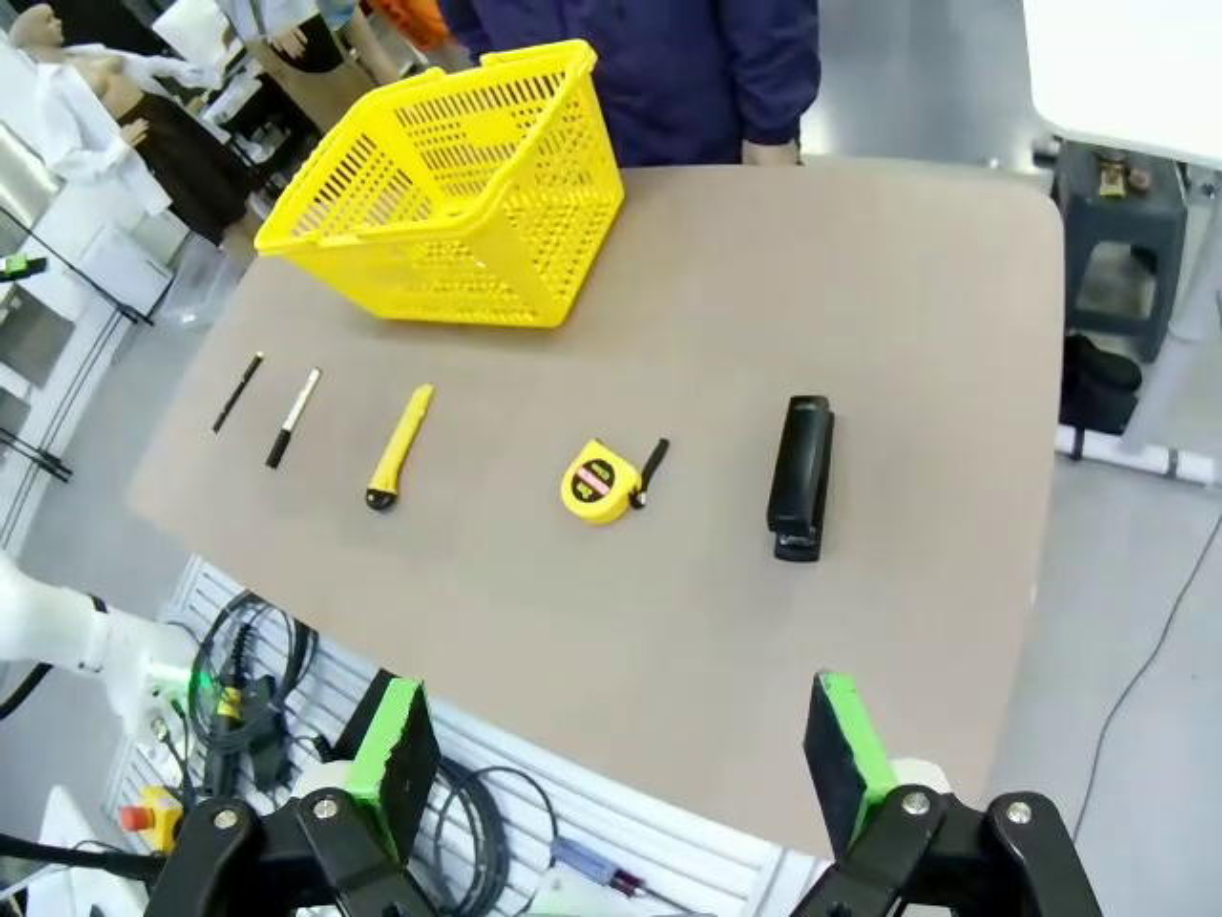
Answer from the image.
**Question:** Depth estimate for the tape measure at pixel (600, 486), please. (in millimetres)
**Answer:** Roughly 485 millimetres from the viewpoint.

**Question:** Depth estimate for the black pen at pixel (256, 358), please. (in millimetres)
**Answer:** Roughly 878 millimetres from the viewpoint.

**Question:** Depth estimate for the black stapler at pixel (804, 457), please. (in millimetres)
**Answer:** Roughly 400 millimetres from the viewpoint.

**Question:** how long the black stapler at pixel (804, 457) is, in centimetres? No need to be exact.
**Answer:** 10 centimetres.

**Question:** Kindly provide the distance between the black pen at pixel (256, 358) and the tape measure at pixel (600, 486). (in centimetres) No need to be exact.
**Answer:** Roughly 64 centimetres.

